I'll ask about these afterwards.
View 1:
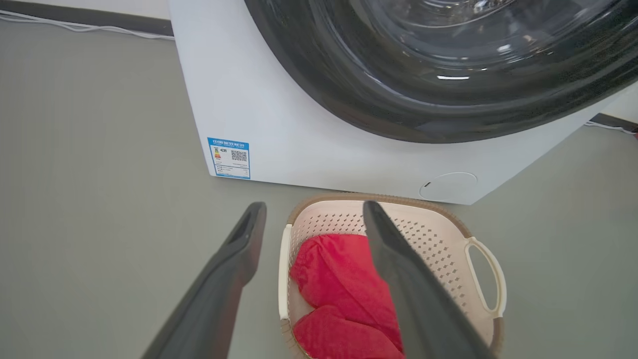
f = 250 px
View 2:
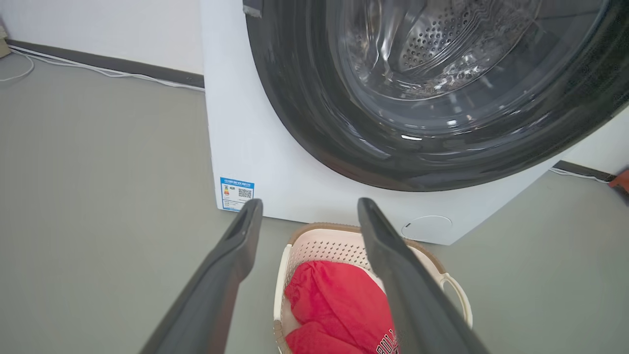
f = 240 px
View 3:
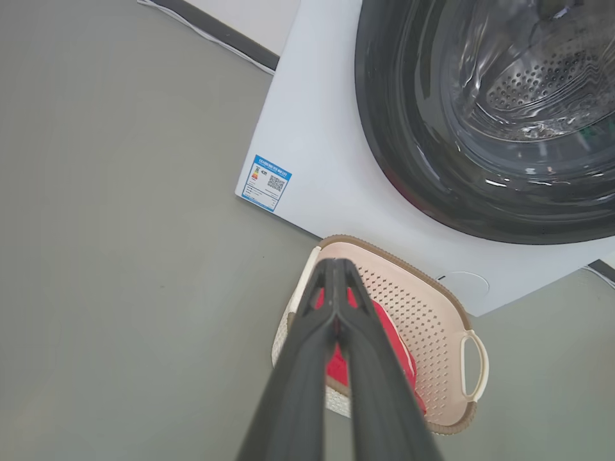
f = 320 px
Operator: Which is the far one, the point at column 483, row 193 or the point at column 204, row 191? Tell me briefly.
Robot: I'd go with the point at column 204, row 191.
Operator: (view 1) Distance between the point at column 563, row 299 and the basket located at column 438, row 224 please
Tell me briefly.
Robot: Straight line: 38.2 cm.
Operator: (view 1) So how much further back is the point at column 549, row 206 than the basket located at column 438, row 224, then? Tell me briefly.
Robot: 23.4 cm more distance.
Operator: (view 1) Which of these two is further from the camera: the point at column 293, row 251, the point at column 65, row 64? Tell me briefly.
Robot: Probably the point at column 65, row 64.
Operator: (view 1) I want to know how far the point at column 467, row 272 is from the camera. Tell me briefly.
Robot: Maybe 37.2 cm.
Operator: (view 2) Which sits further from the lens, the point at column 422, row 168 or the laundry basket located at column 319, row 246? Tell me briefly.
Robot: The laundry basket located at column 319, row 246, I'd say.
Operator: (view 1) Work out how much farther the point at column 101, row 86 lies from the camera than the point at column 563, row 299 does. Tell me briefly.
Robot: Close to 11.9 cm.
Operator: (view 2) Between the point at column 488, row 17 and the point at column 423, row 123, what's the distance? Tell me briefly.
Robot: Roughly 15.0 cm in a straight line.
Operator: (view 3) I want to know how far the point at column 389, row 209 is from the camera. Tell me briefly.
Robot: Roughly 52.3 cm.
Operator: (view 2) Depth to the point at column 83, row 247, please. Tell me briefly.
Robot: It's roughly 45.5 cm from the lens.
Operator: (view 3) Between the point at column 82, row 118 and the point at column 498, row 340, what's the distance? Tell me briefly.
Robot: It's about 98.2 cm.
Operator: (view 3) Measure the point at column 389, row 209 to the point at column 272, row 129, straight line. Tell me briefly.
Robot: The distance is about 23.0 cm.
